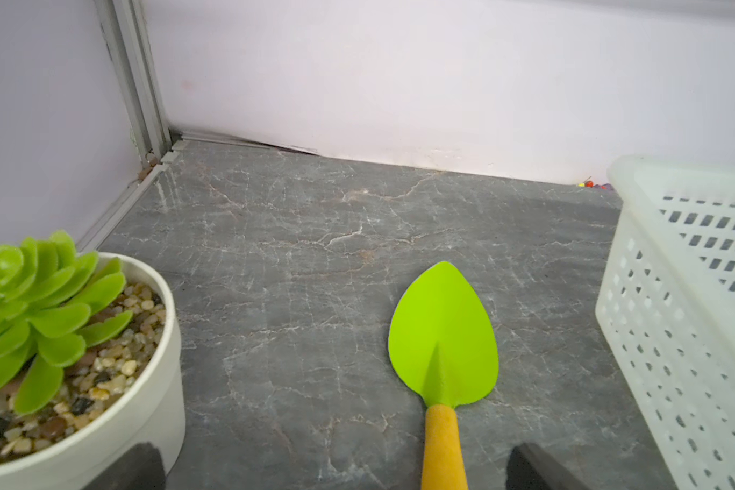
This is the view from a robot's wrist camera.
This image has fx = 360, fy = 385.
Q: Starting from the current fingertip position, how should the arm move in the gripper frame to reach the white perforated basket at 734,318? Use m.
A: right: 0.160 m, up: 0.004 m, forward: 0.054 m
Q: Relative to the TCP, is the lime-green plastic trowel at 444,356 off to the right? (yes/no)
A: yes
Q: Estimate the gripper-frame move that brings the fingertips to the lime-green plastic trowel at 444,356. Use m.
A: right: 0.077 m, down: 0.075 m, forward: 0.123 m
